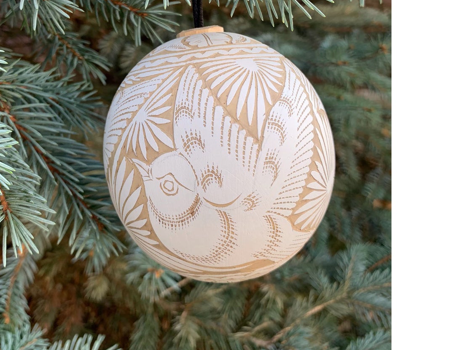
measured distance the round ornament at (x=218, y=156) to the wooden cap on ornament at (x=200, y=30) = 56 mm
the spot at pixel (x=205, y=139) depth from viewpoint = 241 mm
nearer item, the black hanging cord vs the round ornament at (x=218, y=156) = The round ornament
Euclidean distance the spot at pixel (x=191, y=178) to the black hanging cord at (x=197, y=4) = 76 mm
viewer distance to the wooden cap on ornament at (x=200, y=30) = 271 mm
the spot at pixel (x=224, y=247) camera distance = 248 mm
